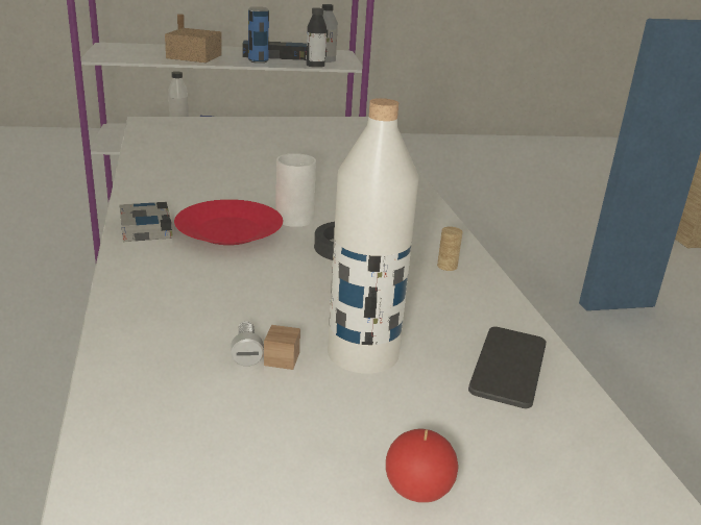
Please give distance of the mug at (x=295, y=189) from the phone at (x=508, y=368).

0.485 meters

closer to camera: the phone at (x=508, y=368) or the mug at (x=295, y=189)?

the phone

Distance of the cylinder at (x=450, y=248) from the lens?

1.080 meters

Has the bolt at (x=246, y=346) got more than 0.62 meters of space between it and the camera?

yes

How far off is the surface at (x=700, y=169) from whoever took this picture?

2.617 meters

